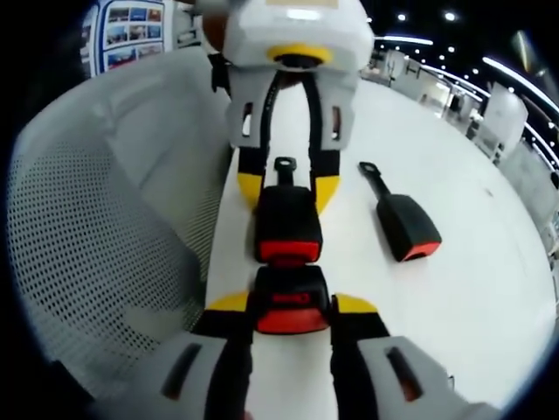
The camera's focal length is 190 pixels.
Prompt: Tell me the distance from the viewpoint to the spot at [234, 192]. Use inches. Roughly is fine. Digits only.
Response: 8

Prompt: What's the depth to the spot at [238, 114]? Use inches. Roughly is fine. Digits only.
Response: 4

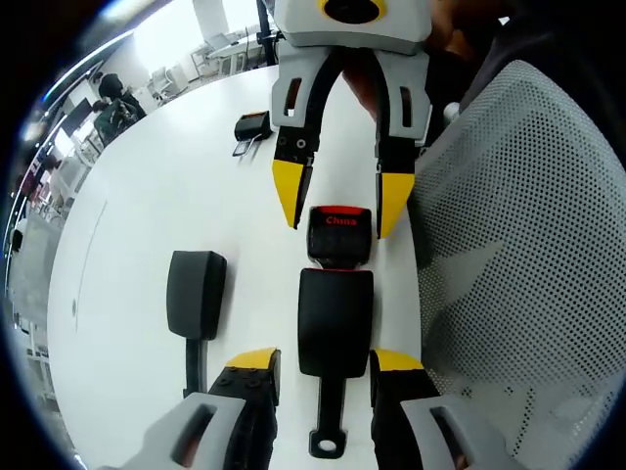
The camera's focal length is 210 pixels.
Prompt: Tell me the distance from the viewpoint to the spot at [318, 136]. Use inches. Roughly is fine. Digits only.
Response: 5

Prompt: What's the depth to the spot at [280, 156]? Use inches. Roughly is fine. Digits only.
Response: 5

